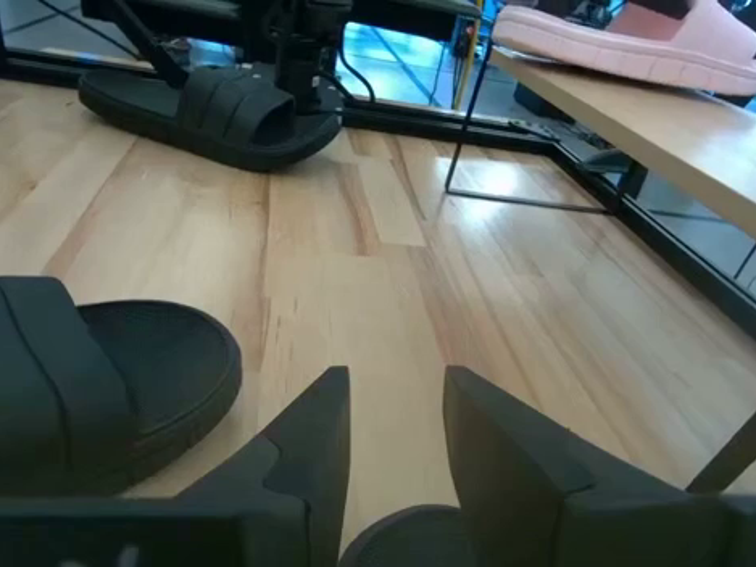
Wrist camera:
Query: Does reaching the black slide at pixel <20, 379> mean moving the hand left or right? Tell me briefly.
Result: The black slide at pixel <20, 379>? left.
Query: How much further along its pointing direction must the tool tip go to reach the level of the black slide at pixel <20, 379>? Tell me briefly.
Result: 6.3 centimeters in the pointing direction.
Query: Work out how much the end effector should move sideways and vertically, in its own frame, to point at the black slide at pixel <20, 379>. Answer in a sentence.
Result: It's 12.7 centimeters to the left and 3.6 centimeters down in the gripper's frame.
